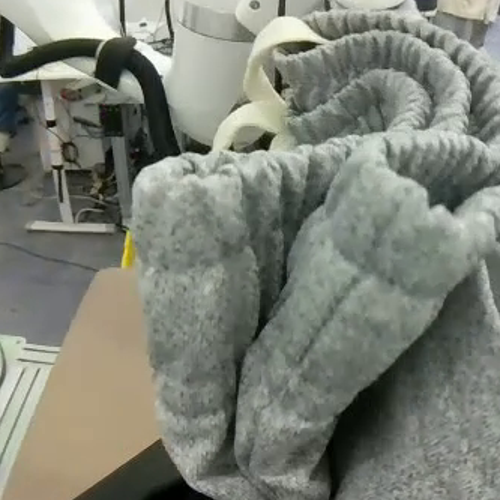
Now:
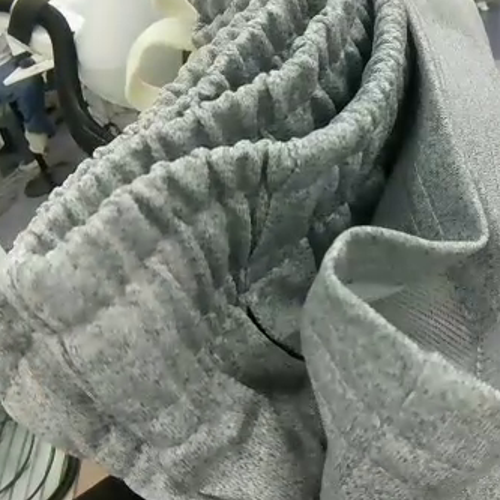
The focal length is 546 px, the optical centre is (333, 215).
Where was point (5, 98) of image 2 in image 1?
out of view
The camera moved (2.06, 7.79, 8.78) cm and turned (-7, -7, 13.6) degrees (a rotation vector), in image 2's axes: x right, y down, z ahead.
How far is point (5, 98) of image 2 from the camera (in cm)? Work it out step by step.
In image 1: out of view, so can't triangulate
Depth by eye ≈ 245.6 cm
